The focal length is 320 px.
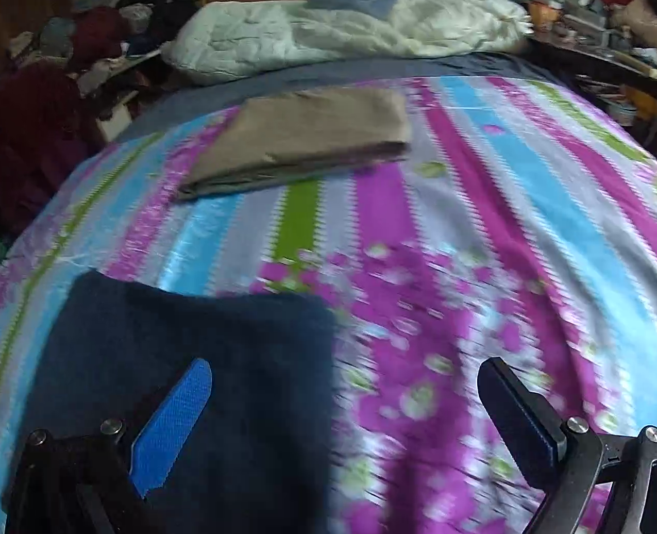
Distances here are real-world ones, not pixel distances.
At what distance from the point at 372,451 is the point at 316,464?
0.148ft

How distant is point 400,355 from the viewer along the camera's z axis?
0.199m

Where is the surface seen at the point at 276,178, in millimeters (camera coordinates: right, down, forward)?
(-63, -106, 370)

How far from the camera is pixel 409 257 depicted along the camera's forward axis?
0.847ft

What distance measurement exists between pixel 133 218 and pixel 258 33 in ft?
2.810

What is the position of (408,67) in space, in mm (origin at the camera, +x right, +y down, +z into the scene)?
(202, -521, 695)

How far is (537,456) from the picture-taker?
0.189ft

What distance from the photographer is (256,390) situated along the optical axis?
15.4 centimetres

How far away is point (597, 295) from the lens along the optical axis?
0.613 feet

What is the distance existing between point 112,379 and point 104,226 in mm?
333

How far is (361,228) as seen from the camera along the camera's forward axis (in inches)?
11.61

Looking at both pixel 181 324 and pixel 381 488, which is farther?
pixel 181 324

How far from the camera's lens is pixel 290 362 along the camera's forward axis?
16.1cm

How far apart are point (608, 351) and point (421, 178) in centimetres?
25.8

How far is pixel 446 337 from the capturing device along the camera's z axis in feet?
0.655

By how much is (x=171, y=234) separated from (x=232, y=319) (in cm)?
21.9

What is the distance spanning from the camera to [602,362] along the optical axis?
0.499ft

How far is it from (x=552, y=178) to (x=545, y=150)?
0.078 meters

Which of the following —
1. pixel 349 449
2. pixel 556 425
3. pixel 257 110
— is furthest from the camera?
pixel 257 110

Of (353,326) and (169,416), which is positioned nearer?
(169,416)

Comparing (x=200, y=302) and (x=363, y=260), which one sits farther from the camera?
(x=363, y=260)

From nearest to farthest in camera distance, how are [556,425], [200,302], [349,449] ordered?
[556,425] → [349,449] → [200,302]

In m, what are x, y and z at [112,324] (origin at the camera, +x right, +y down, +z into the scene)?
(-0.175, 0.046, 0.213)
